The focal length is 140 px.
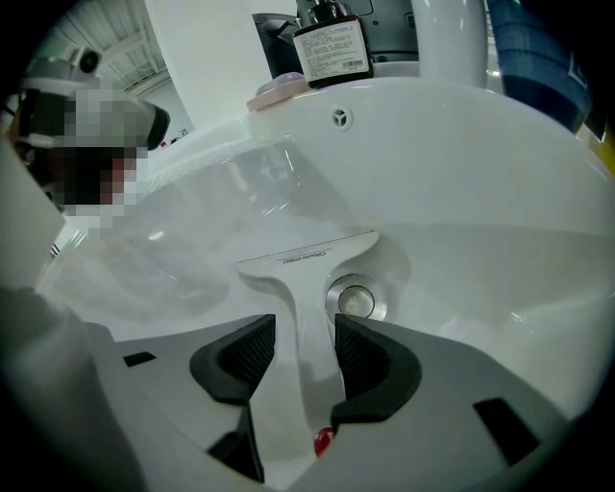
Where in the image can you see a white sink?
(461, 183)

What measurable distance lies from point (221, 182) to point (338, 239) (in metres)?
0.167

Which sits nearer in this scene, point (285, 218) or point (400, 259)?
point (400, 259)

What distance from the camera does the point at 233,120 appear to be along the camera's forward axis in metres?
0.245

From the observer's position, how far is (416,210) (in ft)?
0.343

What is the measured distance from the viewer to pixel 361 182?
136 mm

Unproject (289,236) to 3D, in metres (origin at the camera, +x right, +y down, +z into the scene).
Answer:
(-0.021, -0.008, 0.179)

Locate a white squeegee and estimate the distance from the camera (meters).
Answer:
[306,279], 0.117 meters

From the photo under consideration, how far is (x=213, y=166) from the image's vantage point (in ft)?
0.516

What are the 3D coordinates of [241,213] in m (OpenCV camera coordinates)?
(-0.089, -0.041, 0.188)

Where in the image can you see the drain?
[356,300]

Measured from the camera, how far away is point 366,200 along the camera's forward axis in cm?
14.2

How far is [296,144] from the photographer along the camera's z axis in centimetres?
17.6

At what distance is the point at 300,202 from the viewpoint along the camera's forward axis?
20.0cm

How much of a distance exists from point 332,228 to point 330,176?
6.4cm

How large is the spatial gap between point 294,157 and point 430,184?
169 millimetres

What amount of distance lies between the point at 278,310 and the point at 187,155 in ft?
1.160

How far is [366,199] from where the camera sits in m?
0.141

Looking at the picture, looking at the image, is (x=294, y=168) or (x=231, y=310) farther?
(x=294, y=168)

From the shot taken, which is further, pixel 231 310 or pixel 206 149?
pixel 206 149
